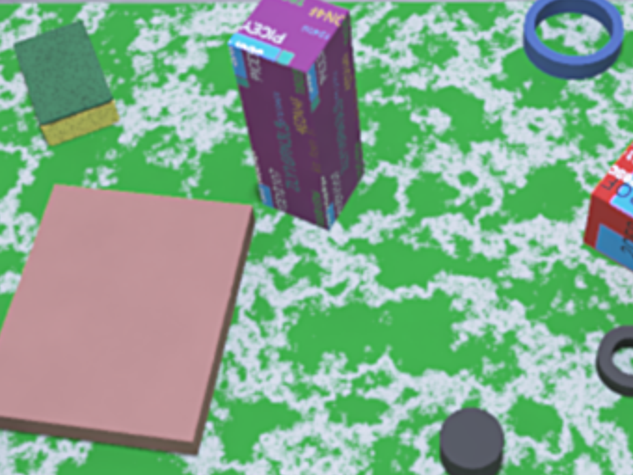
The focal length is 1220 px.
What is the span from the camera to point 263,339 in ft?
3.40

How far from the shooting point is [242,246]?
105.6cm

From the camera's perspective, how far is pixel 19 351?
3.338 ft

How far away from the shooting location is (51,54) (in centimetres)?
117.3

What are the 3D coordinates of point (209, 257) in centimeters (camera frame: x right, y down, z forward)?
(-9.1, 1.7, 104.9)

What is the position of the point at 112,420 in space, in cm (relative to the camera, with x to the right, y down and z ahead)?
(-15.9, 14.2, 97.8)

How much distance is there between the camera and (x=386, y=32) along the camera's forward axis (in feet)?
3.94

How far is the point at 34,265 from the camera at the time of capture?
1060 mm

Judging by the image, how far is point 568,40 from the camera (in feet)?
3.87

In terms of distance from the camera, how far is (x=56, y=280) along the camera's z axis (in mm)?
1050
